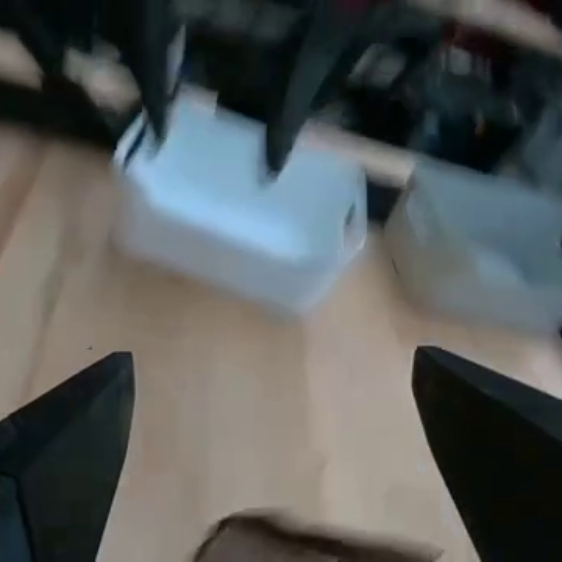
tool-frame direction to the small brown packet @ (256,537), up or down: down
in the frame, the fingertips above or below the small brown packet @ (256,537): above
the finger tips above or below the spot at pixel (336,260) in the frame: below
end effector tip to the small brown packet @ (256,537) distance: 21.8 centimetres
